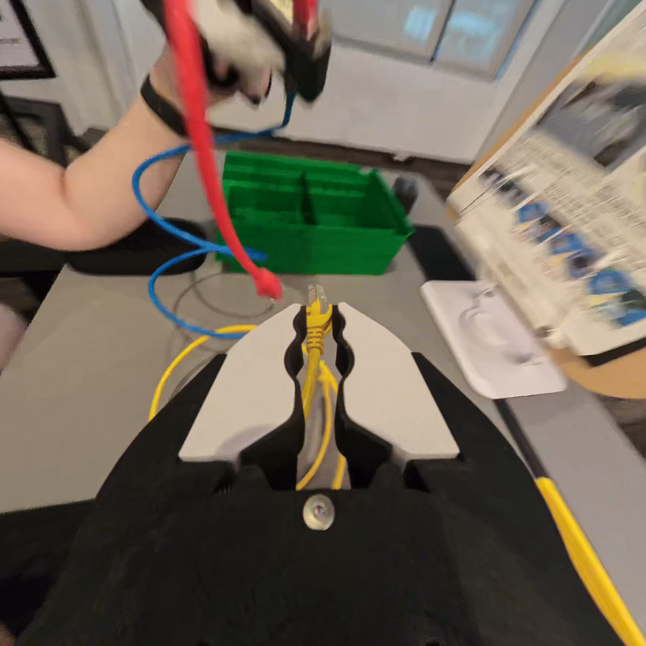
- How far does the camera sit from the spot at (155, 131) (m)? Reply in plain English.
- The spot at (155, 131) appears at a camera distance of 0.300 meters.
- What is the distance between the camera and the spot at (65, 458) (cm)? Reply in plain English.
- The spot at (65, 458) lies at roughly 25.3 centimeters from the camera.
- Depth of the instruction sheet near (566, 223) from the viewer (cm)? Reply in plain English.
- The instruction sheet near (566, 223) sits 28.4 centimeters from the camera.
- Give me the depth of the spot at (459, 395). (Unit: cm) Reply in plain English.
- The camera is separated from the spot at (459, 395) by 7.9 centimeters.
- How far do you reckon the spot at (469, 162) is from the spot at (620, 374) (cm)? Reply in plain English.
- The actual distance between the spot at (469, 162) and the spot at (620, 374) is close to 375.0 centimeters.
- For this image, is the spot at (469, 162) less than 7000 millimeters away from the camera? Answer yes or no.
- yes
